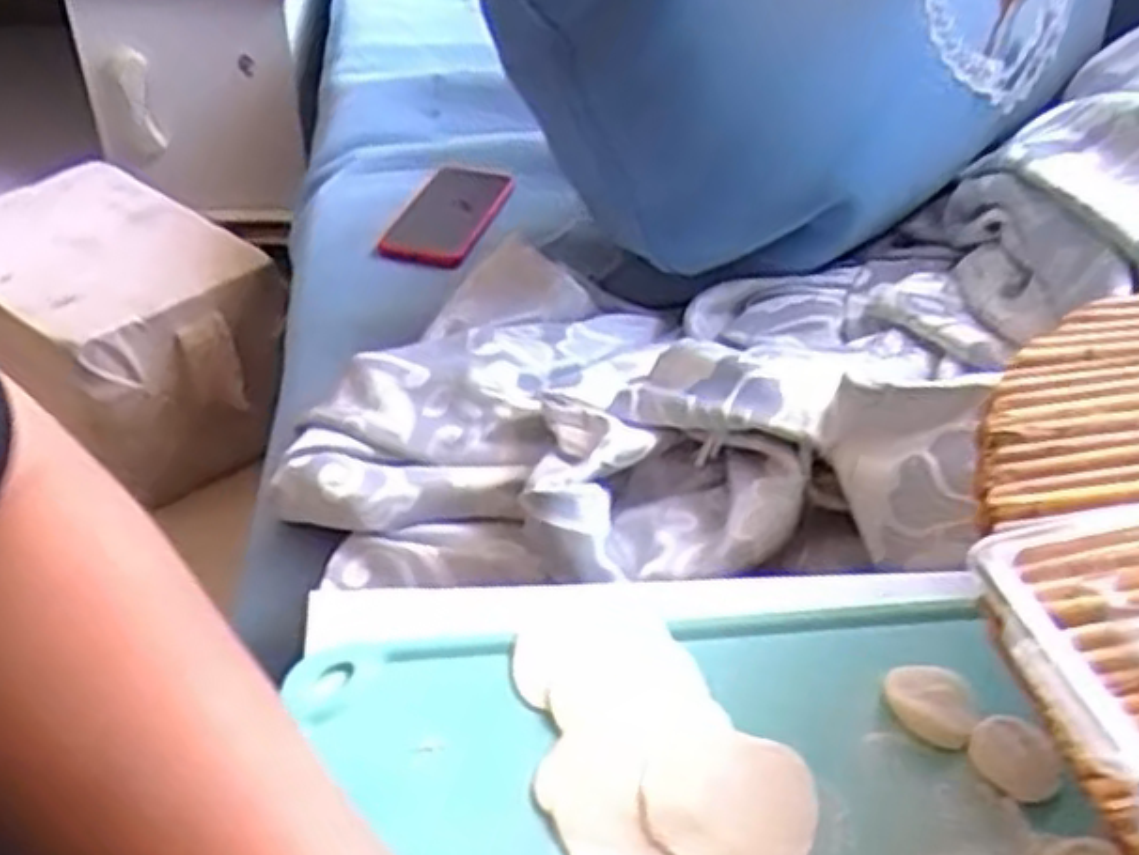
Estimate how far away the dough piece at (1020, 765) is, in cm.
45.1
